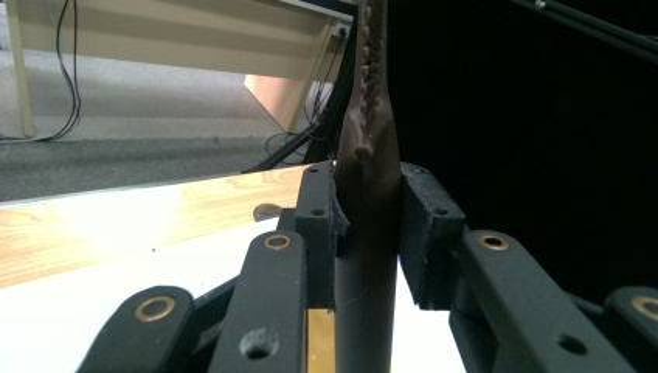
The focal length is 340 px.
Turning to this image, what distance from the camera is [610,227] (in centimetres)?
87.3

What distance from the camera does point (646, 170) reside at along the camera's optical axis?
2.641 ft

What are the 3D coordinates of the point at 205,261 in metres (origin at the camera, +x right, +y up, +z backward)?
(-0.118, -0.072, -0.321)

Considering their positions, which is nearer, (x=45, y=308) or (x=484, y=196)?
(x=45, y=308)

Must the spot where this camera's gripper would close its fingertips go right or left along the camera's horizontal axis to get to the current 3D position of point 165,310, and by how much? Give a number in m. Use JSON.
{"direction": "left", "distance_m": 0.038}

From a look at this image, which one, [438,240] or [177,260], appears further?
[177,260]

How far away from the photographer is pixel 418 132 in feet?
4.082

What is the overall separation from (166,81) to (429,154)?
1.554m

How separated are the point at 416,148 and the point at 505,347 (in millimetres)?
1258

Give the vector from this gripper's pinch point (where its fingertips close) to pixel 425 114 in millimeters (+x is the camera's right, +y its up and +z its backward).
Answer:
(336, 261, -1091)

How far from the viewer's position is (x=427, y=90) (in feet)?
3.868

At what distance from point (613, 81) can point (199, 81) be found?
1993 millimetres

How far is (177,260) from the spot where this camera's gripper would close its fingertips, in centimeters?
25.7

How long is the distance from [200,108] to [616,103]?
176.2 centimetres

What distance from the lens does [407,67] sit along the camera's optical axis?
121.6cm

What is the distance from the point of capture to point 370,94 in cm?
8.8

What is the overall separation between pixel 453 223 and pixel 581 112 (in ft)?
3.415

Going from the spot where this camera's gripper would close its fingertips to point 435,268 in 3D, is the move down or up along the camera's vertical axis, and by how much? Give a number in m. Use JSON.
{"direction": "down", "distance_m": 0.017}

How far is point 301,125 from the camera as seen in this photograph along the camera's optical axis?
2.021 metres

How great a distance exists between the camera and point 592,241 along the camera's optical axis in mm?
907

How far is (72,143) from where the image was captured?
4.312 feet

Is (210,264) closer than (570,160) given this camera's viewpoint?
Yes

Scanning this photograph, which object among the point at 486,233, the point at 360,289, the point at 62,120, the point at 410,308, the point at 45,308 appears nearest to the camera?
the point at 486,233

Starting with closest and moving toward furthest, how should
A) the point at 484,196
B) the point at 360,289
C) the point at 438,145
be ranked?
the point at 360,289 < the point at 484,196 < the point at 438,145

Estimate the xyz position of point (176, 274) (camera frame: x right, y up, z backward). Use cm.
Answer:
(-13.6, -7.8, -29.9)

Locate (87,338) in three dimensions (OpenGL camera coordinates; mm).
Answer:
(-171, -107, -237)

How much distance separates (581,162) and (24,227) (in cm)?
112.7
